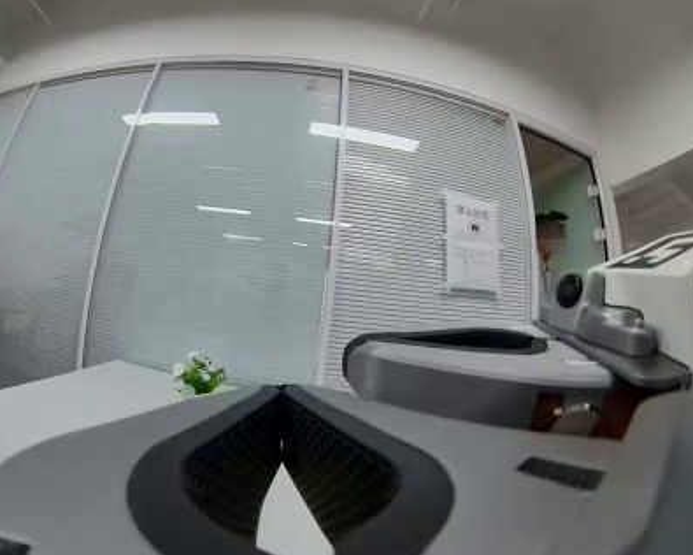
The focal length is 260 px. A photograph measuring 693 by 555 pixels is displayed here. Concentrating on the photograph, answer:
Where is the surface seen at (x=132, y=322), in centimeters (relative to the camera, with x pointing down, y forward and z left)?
(22.1, 91.1, 91.4)

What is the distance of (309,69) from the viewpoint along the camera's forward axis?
1194 mm

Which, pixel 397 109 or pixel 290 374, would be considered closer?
pixel 290 374

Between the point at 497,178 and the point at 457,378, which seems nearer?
the point at 457,378

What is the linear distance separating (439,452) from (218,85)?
1631 mm

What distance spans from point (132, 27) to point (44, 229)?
156.5 cm

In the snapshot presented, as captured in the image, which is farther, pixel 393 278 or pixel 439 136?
pixel 439 136

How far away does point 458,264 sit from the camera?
48.41 inches

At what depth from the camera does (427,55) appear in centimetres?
136.0

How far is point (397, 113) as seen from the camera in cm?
127.4

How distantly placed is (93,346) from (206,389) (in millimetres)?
772

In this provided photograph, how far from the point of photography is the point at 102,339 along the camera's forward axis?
2.844 feet

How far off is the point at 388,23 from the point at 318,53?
0.622 meters

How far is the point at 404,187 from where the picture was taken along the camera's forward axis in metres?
1.227

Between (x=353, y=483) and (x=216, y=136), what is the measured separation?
138.3 cm

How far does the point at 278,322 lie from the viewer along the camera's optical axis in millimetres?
1053

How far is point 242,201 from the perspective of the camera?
1063 mm

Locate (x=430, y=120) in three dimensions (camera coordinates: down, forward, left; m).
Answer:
(-0.832, 1.313, -0.491)

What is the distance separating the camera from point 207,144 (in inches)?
41.23

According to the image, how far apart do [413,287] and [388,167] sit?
0.567 m

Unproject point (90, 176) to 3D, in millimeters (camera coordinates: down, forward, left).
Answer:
(-509, 890, 1289)
